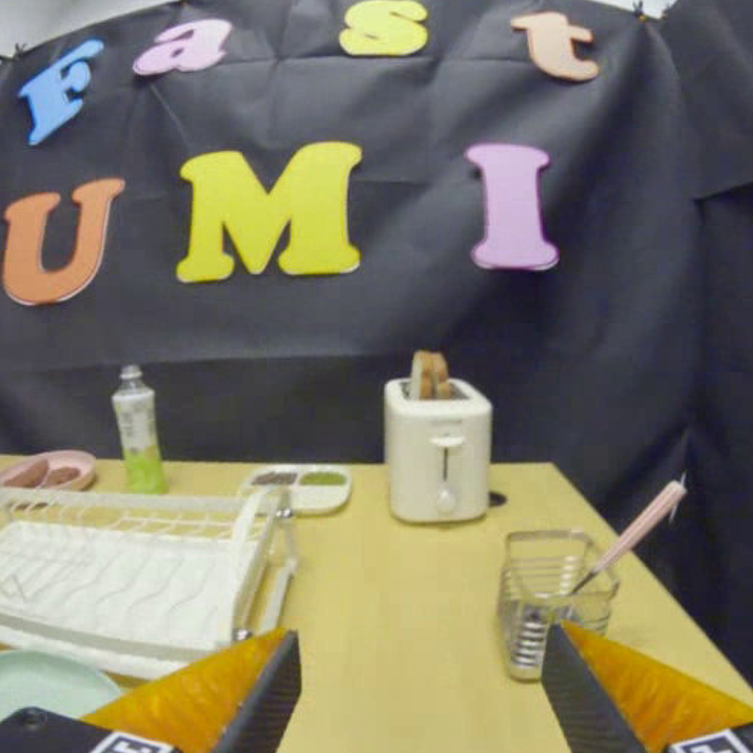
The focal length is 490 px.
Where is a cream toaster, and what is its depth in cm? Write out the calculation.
Location: (436, 427)
Opposite edges: (384, 450), (490, 450)
Apparent size = 490 - 384 = 106 px
Physical size ~ 12.7 cm
Depth = focal length * physical size / apparent size = 490 * 12.7 / 106 = 58.7 cm
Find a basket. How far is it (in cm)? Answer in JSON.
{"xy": [104, 579], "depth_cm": 40.9}
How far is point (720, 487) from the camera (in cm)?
83.0
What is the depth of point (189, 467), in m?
0.80
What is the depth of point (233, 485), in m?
0.72
